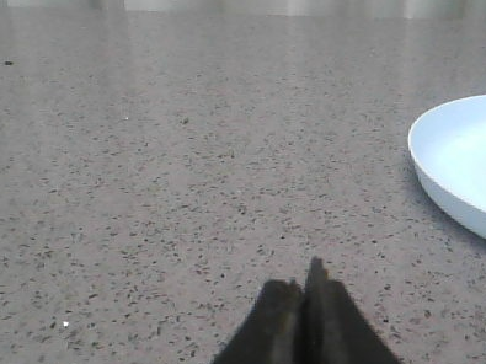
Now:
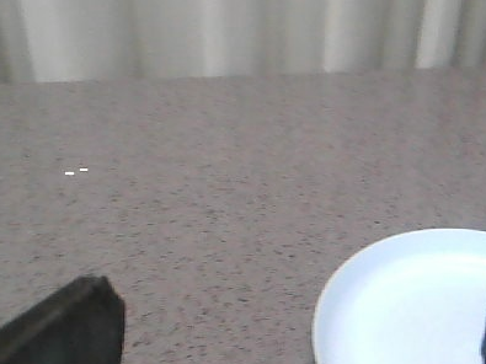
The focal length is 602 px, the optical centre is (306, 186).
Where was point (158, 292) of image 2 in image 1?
[241, 127]
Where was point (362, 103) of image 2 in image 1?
[446, 37]
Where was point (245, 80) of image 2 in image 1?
[326, 19]
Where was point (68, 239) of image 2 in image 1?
[152, 93]
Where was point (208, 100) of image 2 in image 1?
[290, 27]
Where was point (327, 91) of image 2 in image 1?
[410, 29]
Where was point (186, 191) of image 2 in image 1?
[269, 74]
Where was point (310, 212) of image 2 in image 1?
[396, 93]
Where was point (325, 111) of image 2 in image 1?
[408, 39]
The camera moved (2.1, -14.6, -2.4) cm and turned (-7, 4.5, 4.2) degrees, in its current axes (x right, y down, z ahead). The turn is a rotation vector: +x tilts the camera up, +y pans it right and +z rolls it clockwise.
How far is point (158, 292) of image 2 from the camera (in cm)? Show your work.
In image 1: (241, 127)
Lens distortion: small
Corrected for the turn = (241, 127) rotated by (7, -4.5, -4.2) degrees = (184, 57)
Shift in y = 57 − 292 = -235 px
Pixels from centre = 57 − 186 = -129 px
Depth = (focal length × move down − pixels from centre × move ahead) ÷ shift = (602 × (-14.6) − (-129) × (-2.4)) ÷ (-235) = (-8789.2 − 309.6) ÷ (-235) = -9098.8 ÷ (-235) = 38.7 cm
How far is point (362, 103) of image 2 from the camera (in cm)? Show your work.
In image 1: (446, 37)
Lens distortion: small
Corrected for the turn = (446, 37) rotated by (7, -4.5, -4.2) degrees = (387, -50)
Shift in y = -50 − 103 = -153 px
Pixels from centre = -50 − 186 = -236 px
Depth = (focal length × move down − pixels from centre × move ahead) ÷ shift = (602 × (-14.6) − (-236) × (-2.4)) ÷ (-153) = (-8789.2 − 566.4) ÷ (-153) = -9355.6 ÷ (-153) = 61.1 cm
